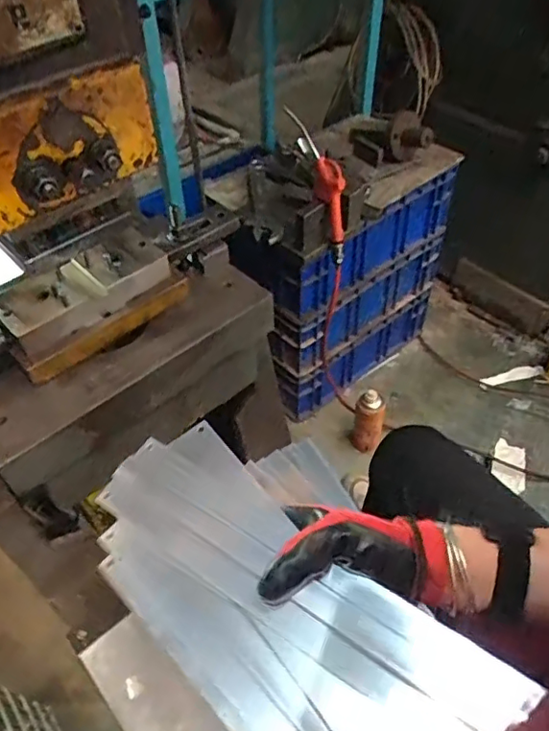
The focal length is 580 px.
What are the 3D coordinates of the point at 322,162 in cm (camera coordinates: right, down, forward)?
(8.1, -34.0, 96.6)

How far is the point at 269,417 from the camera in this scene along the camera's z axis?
0.94 metres

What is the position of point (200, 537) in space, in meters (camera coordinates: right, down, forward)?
(-0.052, 0.120, 0.402)

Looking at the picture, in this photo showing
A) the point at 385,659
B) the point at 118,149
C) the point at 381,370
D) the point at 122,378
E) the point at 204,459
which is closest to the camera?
the point at 385,659

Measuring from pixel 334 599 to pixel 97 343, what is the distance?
1.275 feet

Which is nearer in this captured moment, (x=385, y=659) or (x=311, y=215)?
(x=385, y=659)

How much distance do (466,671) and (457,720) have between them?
2.7 cm

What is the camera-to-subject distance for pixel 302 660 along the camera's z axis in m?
0.36

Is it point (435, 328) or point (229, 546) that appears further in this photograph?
point (435, 328)

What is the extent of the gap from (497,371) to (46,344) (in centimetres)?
122.2

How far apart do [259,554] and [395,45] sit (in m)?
1.48

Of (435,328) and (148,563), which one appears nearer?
(148,563)

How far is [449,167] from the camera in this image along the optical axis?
47.98 inches

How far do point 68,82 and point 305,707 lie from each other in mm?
476

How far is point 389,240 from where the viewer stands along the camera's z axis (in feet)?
4.05

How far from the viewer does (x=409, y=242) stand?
1.30 m

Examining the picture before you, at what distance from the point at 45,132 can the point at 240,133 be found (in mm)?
2207

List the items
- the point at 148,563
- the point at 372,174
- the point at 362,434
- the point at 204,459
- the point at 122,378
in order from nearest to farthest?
the point at 148,563, the point at 204,459, the point at 122,378, the point at 372,174, the point at 362,434

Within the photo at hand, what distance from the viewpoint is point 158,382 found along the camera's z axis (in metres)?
0.66

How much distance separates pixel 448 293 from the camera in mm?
1639

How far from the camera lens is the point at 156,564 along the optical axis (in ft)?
1.30

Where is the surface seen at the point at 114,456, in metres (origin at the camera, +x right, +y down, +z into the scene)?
(-0.187, 0.106, 0.676)

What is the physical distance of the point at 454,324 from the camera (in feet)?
5.25
